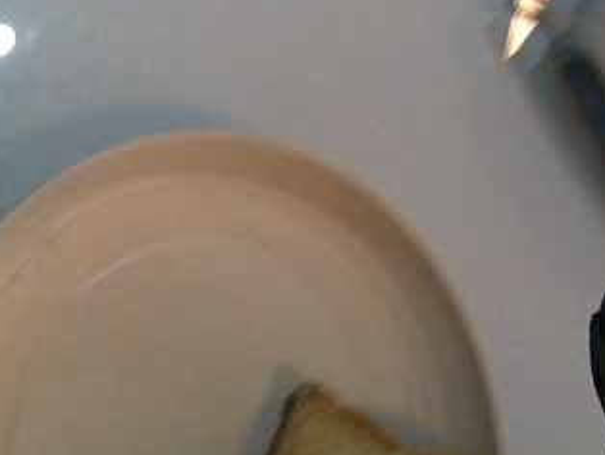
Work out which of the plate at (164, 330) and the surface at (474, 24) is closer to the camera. It looks like the plate at (164, 330) is nearer.
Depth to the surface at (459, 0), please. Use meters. Roughly 0.426 meters.
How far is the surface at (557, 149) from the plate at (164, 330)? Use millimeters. The distance is about 250 millimeters.
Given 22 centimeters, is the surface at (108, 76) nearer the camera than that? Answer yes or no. No
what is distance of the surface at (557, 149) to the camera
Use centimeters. That's 43.2 centimeters.
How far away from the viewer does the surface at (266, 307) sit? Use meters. Around 0.315 meters.
